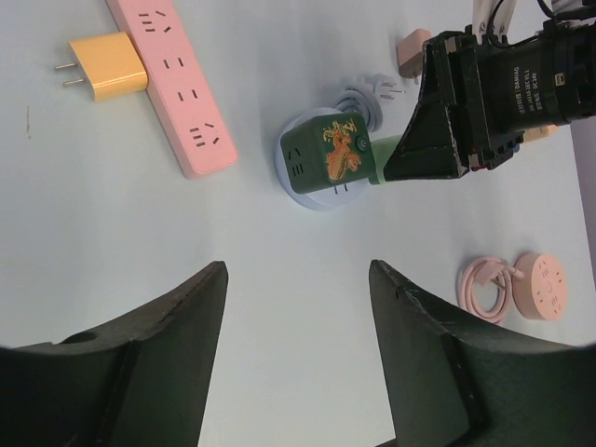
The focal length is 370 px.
Query: Which is nearer to bumping into the top border of the picture: the dark green cube near 328,154 or the yellow plug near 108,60? Return JSON.
Result: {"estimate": "the yellow plug"}
Query: Sweeping across the picture rightward, which of the dark green cube near 328,154 or the yellow plug gets touched last? Return JSON.
Result: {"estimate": "the dark green cube"}
Query: Suppose someone nudged the yellow plug farther from the gripper. In the camera's view, would it shift left or right? Return JSON.
Result: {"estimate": "left"}
Query: After rotating the image 360 degrees, does the pink power strip appear to the left of the dark green cube near 328,154? Return JSON.
Result: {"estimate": "yes"}
